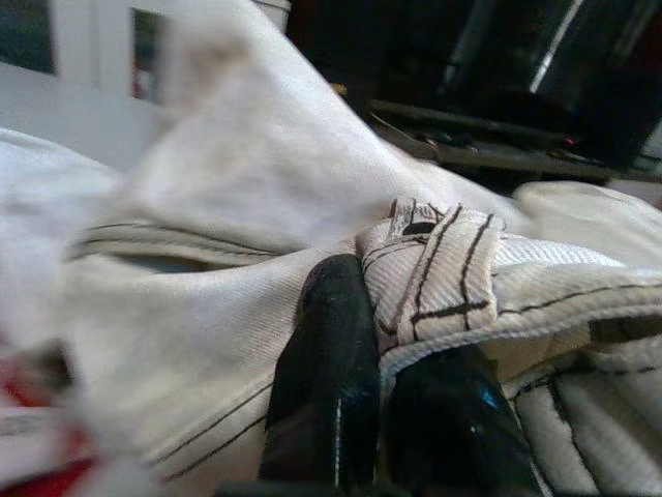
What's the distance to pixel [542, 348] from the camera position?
7 cm
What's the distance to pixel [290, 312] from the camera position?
10 cm
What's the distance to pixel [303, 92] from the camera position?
11 cm
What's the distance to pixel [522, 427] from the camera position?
7 cm
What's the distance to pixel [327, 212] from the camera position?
11 cm
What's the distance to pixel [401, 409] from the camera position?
6 cm
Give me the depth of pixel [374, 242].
9 cm
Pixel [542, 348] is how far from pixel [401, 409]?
3 cm
